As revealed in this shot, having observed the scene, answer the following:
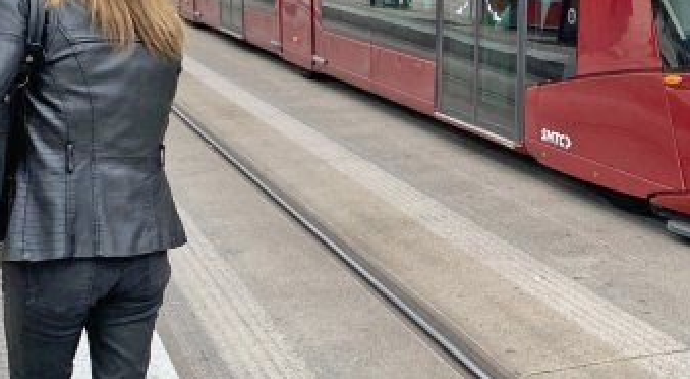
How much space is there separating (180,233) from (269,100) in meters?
9.71

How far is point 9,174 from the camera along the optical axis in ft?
9.24

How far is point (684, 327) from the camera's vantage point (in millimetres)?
5182

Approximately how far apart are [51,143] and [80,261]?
11.0 inches

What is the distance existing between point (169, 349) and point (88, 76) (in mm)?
2648

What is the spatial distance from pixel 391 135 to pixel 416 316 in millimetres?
5111

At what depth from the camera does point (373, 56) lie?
11531 mm

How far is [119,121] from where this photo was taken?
280 cm

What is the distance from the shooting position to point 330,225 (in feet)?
23.8

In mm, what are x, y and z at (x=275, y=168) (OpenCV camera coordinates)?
(-519, -164, 9037)

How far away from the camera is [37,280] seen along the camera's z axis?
2.79 meters

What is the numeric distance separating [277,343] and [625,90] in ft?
9.25

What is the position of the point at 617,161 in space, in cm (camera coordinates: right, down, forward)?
(167, -17, 702)

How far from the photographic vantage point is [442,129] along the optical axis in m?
10.7

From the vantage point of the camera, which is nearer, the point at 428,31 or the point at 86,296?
the point at 86,296

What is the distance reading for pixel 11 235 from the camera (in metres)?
2.77

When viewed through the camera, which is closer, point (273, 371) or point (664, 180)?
point (273, 371)

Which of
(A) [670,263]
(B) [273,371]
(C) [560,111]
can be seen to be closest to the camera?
(B) [273,371]

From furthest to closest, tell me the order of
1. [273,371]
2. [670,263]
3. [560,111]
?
[560,111] > [670,263] > [273,371]

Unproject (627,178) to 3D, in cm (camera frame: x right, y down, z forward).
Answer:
(172, -7, 693)

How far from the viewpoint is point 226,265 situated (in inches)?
256

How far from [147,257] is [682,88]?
13.7 feet

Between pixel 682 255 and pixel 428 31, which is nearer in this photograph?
pixel 682 255
